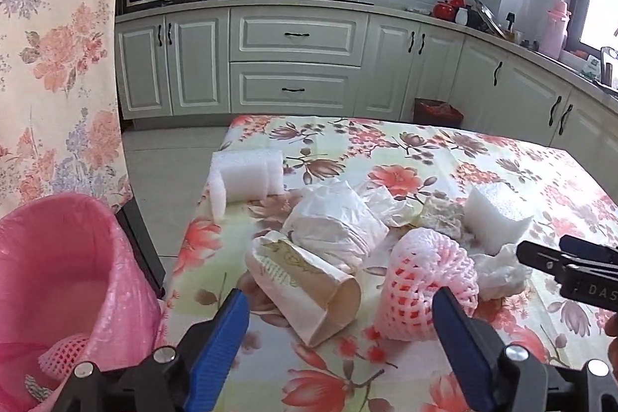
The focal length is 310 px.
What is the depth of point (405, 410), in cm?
19.6
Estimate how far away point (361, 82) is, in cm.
163.9
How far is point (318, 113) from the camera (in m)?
1.737
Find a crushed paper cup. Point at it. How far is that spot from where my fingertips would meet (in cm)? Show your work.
Where the fingertips would meet: at (339, 295), depth ~ 13.1 cm
Crushed paper cup: at (305, 286), depth ~ 24.3 cm
Forward = object depth - fingertip depth = 24.3 - 13.1 = 11.2 cm
Right of the fingertips ~ -2.8 cm
Down from the fingertips ~ 2.3 cm
Total distance = sqrt(forward**2 + right**2 + down**2) = sqrt(11.2**2 + (-2.8)**2 + 2.3**2) = 11.8 cm
